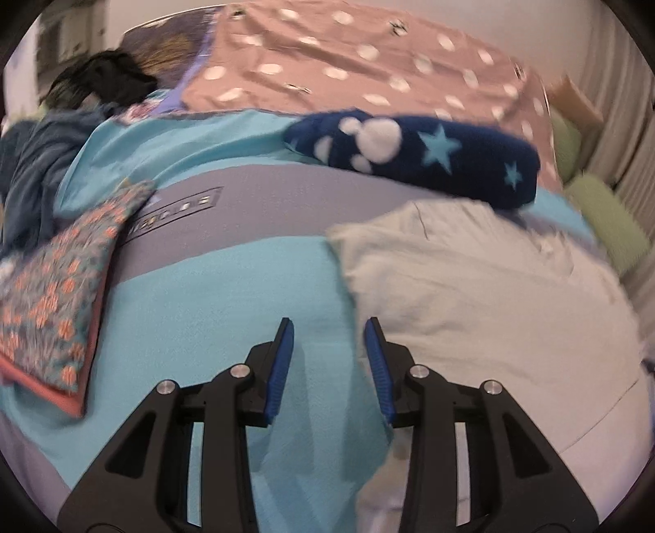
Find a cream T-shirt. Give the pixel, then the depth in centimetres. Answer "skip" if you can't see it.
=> 471,295, 15 centimeters
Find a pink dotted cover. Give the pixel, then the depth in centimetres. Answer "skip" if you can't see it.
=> 348,62, 61 centimeters
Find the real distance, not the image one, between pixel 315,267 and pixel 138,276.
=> Approximately 18 centimeters
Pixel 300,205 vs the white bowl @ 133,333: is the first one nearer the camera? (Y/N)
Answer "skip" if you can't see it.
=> skip
